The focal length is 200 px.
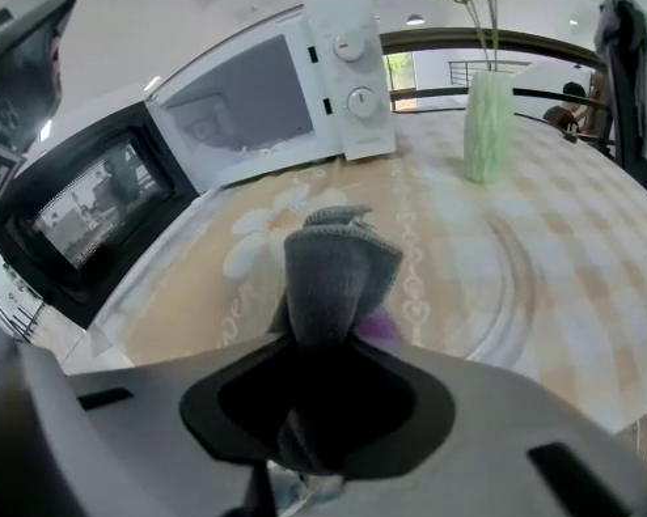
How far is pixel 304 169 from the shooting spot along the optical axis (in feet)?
1.104

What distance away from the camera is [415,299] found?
0.132 metres

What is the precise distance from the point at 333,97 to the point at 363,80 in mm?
47

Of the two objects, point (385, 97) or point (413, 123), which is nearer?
point (385, 97)

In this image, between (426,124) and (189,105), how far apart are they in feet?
1.836

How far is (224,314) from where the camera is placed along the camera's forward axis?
0.168m

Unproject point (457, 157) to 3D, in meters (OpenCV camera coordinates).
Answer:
(0.203, -0.146, 0.238)

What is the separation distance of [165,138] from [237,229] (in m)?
0.279

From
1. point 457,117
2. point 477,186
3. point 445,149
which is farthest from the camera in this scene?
point 457,117

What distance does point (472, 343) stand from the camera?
0.101 m

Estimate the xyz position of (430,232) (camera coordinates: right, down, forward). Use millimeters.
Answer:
(98, -22, 166)

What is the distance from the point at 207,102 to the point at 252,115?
12.8 cm

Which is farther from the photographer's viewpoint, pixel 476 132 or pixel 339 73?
pixel 339 73

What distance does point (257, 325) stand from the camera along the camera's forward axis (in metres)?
0.152

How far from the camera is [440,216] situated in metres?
0.175

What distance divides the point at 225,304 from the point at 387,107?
31.0 cm

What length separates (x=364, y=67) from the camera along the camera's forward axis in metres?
0.178

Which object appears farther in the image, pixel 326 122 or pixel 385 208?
pixel 326 122

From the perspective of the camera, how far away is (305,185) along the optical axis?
0.292 m

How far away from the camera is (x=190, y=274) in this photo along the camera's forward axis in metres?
0.222

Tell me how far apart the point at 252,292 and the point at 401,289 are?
0.129 metres

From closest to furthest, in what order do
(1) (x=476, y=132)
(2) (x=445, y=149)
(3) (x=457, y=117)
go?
(1) (x=476, y=132) < (2) (x=445, y=149) < (3) (x=457, y=117)

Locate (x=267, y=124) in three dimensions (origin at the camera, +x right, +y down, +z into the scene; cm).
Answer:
(-15.3, -36.2, 45.3)
